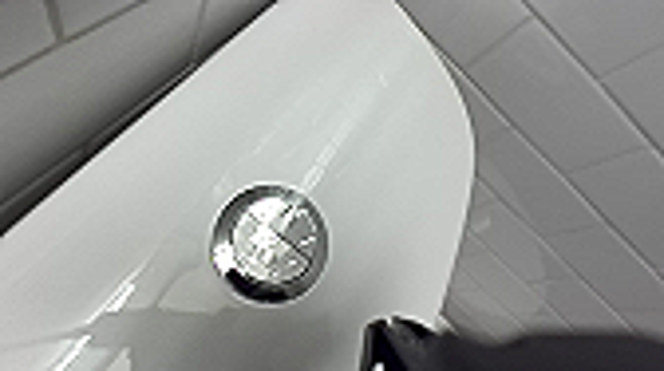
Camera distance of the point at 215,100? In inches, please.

Roughly 7.4 inches.

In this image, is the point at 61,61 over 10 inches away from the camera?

No.

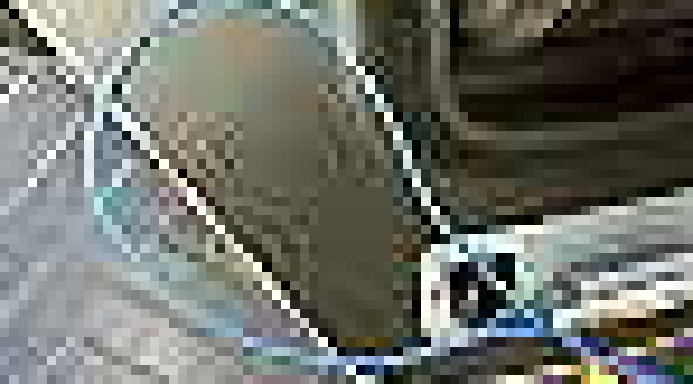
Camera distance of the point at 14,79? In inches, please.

Roughly 25.7 inches.

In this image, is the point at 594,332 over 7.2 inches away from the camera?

Yes.

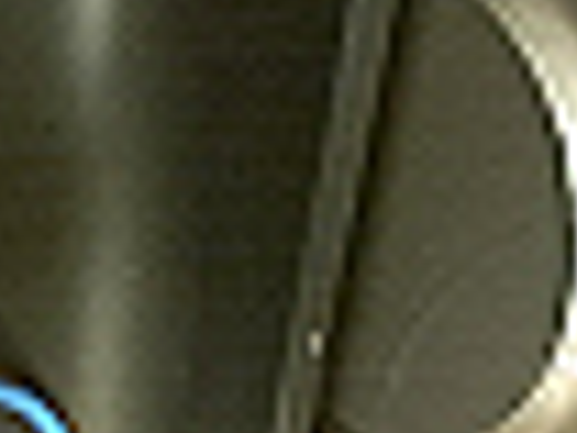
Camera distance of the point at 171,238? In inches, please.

Roughly 7.7 inches.

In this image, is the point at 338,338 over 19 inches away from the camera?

No.

